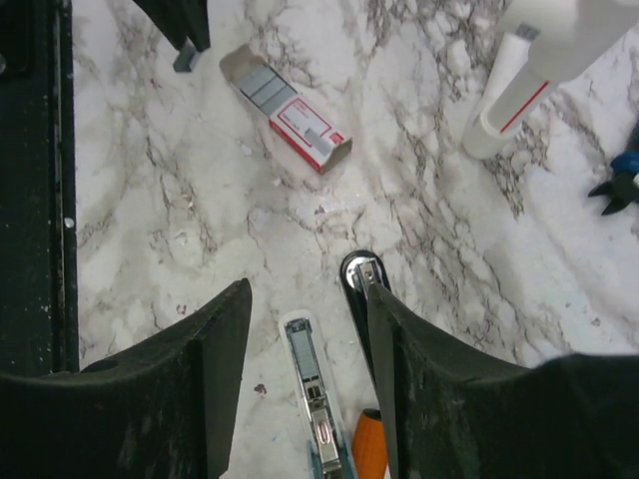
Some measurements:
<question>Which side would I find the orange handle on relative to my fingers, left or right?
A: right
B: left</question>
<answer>A: right</answer>
